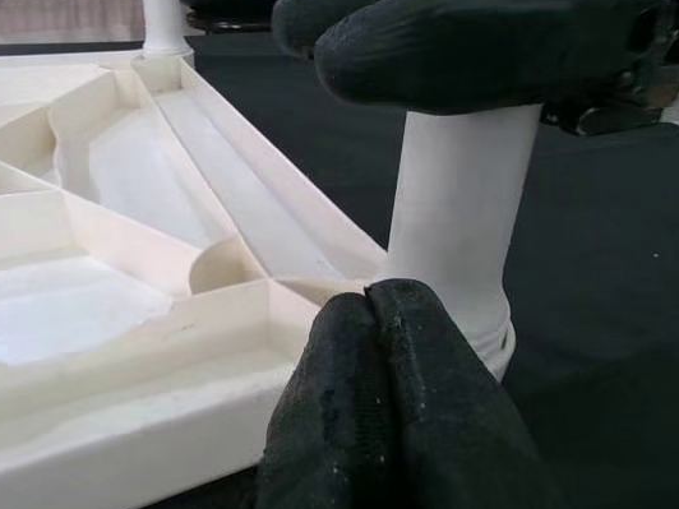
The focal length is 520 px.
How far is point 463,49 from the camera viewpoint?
3.69 inches

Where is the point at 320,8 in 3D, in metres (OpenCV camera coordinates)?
(-0.005, -0.067, 0.140)

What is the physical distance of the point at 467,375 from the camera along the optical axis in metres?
0.07

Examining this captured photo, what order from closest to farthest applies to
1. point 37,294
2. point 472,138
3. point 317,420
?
point 317,420 < point 472,138 < point 37,294

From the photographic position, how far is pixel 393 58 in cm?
9.4

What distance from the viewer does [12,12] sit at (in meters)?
1.02

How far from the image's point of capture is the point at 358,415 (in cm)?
6.1

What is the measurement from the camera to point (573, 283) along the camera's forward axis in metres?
0.26

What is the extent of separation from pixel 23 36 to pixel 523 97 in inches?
48.48

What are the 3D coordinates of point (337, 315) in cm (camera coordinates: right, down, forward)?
(0.0, 0.9, 8.0)

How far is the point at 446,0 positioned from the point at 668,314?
0.721ft

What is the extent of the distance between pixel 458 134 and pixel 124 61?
365 mm

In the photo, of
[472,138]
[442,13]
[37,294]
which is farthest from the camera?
[37,294]

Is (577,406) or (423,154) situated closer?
(423,154)

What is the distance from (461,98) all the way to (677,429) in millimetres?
162

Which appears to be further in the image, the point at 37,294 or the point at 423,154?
the point at 37,294

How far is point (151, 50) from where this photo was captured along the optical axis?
0.45 meters

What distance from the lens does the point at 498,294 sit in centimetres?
17.4

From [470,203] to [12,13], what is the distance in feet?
3.95

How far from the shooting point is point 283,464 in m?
0.06

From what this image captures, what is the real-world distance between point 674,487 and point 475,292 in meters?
0.09

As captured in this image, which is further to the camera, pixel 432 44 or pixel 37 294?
pixel 37 294

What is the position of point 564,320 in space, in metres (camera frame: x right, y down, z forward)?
(0.104, 0.031, 0.238)
